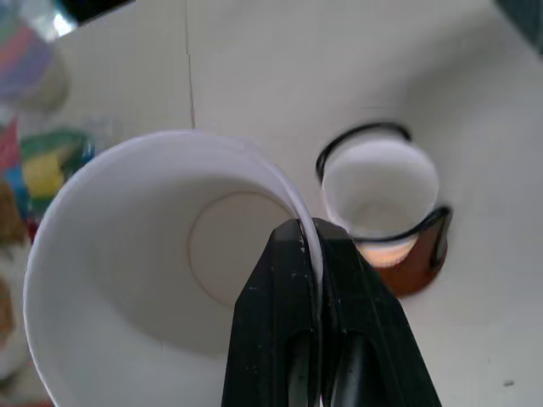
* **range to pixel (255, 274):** 66 mm.
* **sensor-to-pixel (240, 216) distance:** 129 mm.
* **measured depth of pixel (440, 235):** 276 mm.
